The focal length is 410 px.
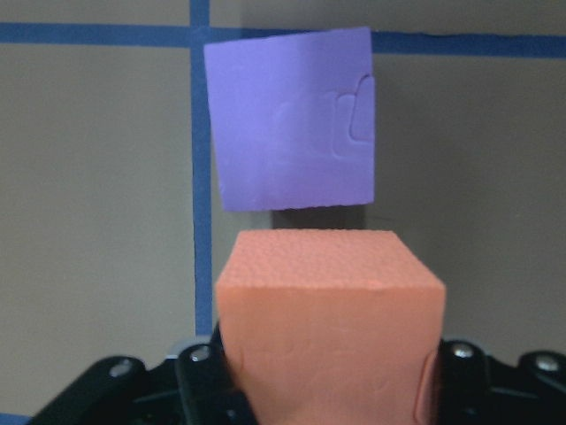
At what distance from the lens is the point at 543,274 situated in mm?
216

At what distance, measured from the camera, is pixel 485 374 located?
3.90 inches

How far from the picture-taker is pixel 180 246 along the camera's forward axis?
22.8cm

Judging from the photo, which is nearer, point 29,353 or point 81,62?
point 81,62

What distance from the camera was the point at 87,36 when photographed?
0.669 feet

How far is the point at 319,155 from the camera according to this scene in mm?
148

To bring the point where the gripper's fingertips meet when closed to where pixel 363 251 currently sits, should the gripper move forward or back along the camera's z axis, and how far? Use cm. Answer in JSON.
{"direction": "back", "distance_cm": 2.6}

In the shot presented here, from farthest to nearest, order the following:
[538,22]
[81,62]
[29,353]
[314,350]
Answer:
[29,353] > [81,62] > [538,22] > [314,350]

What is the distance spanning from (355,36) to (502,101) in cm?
9.9

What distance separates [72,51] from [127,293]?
5.20 inches

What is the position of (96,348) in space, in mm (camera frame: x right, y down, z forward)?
(-117, 83, 249)

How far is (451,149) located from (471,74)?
0.116 ft

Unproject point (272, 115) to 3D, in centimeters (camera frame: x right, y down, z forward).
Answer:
(-0.6, -3.4, 14.5)

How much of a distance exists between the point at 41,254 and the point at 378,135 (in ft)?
0.653

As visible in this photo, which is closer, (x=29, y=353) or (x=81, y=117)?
(x=81, y=117)

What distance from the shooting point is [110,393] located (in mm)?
93

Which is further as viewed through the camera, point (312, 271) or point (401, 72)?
point (401, 72)

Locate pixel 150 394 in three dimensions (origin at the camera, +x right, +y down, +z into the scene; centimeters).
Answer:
(-3.2, 4.2, 9.4)

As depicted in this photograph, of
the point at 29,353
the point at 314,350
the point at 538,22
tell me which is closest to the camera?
the point at 314,350

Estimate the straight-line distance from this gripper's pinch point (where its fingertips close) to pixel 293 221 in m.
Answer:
0.069

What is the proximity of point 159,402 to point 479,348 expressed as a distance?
0.082 m

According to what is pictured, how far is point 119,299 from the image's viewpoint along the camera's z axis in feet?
0.787

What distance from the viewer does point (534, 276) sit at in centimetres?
21.7

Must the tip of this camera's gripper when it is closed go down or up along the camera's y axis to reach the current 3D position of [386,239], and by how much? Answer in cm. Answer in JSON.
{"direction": "up", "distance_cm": 2.8}

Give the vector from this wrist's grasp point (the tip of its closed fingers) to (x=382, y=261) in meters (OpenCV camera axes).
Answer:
(0.016, -0.023, -0.034)

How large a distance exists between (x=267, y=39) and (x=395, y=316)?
0.319ft

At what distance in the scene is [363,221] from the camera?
0.217 metres
